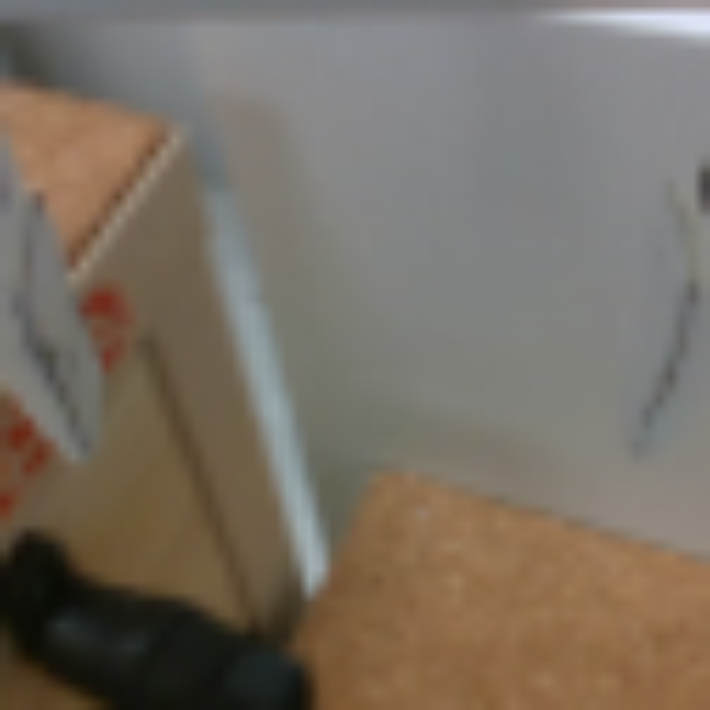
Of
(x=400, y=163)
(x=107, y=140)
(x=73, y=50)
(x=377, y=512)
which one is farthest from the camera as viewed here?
(x=73, y=50)

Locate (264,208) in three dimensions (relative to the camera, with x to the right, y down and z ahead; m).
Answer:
(-0.030, -0.049, 0.397)

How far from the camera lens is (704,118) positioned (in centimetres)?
31.8

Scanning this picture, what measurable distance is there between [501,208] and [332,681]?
0.642 ft

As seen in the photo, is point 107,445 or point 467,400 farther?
point 467,400

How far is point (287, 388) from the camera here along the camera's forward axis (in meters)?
0.471

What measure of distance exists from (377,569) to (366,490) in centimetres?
4.0

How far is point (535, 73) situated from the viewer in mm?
323

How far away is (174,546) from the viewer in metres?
0.374

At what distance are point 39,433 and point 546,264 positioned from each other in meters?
0.167

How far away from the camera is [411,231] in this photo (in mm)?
382

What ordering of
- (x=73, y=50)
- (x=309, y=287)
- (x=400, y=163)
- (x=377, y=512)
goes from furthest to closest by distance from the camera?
(x=73, y=50) > (x=377, y=512) > (x=309, y=287) > (x=400, y=163)

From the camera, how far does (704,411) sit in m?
0.400

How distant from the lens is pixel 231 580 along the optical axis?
0.421m

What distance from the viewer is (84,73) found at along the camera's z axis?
0.627m

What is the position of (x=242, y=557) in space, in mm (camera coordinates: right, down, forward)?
(-40, 72, 420)

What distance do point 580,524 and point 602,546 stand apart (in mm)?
13

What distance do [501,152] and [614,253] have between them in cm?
4.8

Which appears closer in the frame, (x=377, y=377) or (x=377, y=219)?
(x=377, y=219)

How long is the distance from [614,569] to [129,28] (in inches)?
13.69

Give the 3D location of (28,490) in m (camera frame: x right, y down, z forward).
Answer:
(-0.079, 0.033, 0.291)

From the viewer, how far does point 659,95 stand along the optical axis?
315 mm

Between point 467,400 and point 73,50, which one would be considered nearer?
point 467,400
